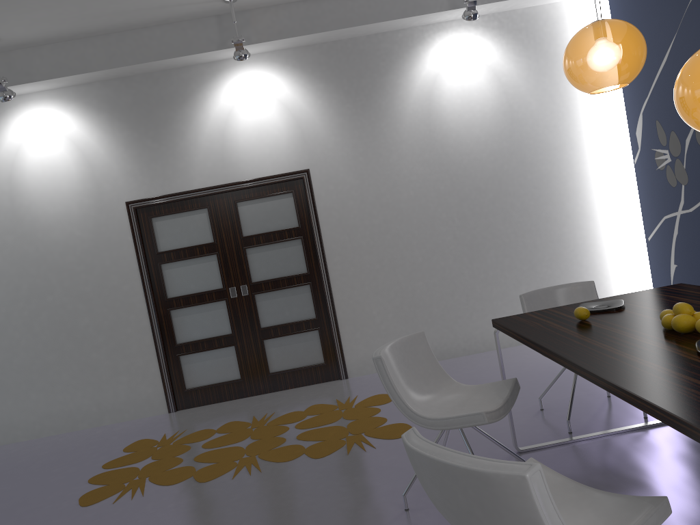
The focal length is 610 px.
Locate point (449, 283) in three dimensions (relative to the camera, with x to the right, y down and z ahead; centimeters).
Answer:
(97, 20, 589)

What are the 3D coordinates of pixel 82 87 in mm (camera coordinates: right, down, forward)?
(-2494, -1628, 5650)

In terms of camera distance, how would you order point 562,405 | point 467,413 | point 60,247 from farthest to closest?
point 60,247
point 562,405
point 467,413

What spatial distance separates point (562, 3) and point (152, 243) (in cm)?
455

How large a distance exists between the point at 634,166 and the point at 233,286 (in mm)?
4064

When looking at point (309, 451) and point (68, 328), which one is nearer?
point (309, 451)

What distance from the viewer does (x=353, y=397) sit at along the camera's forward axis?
17.1 feet

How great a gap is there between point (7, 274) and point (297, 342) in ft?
9.17

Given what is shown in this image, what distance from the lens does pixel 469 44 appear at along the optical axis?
19.0 feet

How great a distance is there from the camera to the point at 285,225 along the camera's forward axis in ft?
19.1

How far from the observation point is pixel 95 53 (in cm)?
535

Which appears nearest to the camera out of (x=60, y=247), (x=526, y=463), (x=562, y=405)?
(x=526, y=463)

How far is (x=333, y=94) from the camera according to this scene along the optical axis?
18.9 feet

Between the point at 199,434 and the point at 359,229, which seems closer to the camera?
the point at 199,434

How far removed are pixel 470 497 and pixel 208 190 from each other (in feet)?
15.3

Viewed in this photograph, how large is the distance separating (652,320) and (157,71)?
15.7 feet

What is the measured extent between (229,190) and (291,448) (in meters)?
2.60

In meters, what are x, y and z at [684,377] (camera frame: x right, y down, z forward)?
(1.07, 0.37, 1.93)

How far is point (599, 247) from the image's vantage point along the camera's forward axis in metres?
5.94

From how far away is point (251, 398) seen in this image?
580 cm

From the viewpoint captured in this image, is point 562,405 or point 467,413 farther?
point 562,405

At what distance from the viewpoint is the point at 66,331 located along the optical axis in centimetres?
576

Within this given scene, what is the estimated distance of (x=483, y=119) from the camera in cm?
583
